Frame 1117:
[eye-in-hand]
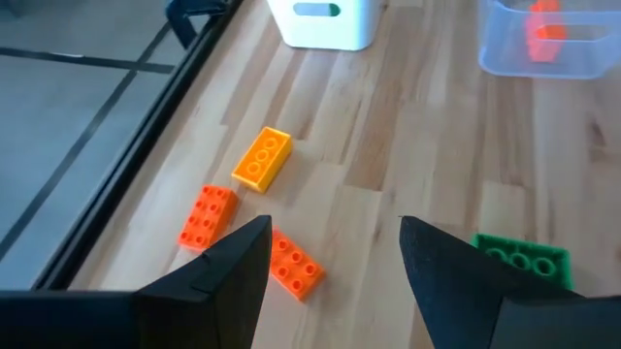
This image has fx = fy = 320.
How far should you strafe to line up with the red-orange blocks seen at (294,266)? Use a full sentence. Relative to the jaws, the side-to-side position of the red-orange blocks seen at (294,266) is 2.6 cm to the left.
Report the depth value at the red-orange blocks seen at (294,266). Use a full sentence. The red-orange blocks seen at (294,266) has a depth from the camera of 26.1 cm.
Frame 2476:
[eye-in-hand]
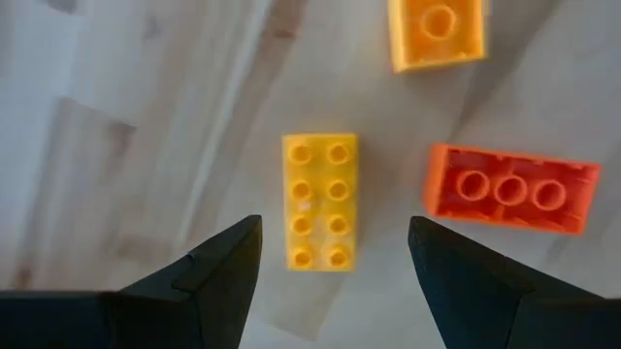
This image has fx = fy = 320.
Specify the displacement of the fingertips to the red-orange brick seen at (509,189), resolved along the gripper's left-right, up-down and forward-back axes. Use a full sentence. Using the gripper's own axes, the move from the fingertips to the red-orange brick seen at (509,189) is 7.6 cm to the right, 0.4 cm up and 3.0 cm forward.
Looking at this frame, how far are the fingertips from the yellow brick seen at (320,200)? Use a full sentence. The separation between the fingertips and the yellow brick seen at (320,200) measures 3.3 cm.
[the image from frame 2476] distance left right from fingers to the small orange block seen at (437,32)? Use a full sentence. The arm's lateral step to align the jaws with the small orange block seen at (437,32) is 4.0 cm to the right.
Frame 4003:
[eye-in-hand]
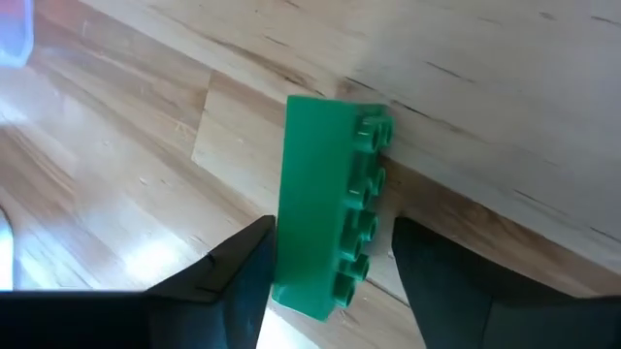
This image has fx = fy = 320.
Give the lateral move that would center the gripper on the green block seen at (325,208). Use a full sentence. The horizontal offset in the image from the tool tip to the green block seen at (325,208) is 0.7 cm to the left.
